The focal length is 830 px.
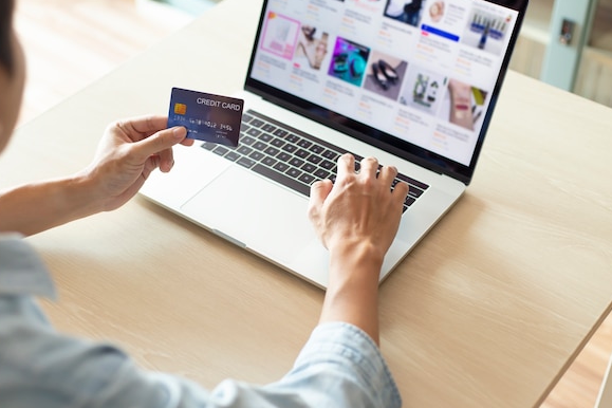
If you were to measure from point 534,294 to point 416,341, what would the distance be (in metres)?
0.18

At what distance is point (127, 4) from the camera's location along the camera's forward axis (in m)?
3.13

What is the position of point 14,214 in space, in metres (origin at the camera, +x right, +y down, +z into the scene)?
(-0.38, 0.01, 1.09)

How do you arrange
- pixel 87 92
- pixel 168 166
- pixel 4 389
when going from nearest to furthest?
pixel 4 389, pixel 168 166, pixel 87 92

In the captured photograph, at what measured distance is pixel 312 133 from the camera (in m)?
1.28

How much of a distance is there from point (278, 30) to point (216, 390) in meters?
0.65

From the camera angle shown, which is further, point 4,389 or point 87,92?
point 87,92

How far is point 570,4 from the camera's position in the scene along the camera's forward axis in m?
2.18

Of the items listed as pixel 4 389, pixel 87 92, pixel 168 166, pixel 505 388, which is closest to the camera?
pixel 4 389

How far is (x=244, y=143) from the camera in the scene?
4.11 ft

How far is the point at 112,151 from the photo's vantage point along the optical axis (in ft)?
3.69

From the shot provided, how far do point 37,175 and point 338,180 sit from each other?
45 cm

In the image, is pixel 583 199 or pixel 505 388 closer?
pixel 505 388

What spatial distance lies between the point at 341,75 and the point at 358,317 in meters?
0.44

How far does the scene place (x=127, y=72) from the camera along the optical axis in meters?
1.41

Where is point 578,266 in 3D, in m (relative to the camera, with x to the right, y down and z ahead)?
(0.36, 0.08, 1.11)

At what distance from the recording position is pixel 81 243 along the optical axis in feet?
3.66

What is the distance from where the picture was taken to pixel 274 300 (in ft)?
3.45

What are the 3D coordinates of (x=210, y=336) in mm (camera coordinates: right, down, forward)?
(-115, 160, 999)

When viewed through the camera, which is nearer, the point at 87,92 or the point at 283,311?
the point at 283,311

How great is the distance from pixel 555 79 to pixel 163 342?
166cm

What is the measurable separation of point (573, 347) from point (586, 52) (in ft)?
4.70

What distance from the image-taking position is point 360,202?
1.08 metres
